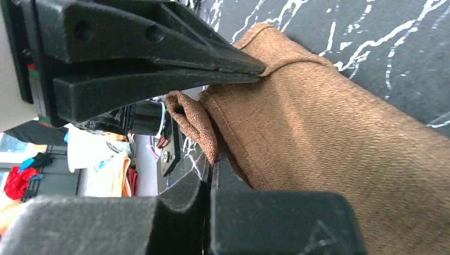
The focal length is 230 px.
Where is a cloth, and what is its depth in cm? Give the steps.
Location: (16, 184)
Endpoints: (10, 171), (26, 187)
Apparent size = √((26 - 10)² + (187 - 171)²) = 23 px
Physical size ≈ 19.3 cm
Depth = focal length · physical size / apparent size = 230 · 19.3 / 23 = 193.0 cm
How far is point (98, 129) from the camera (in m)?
0.335
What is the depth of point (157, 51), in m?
0.120
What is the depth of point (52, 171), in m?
2.129
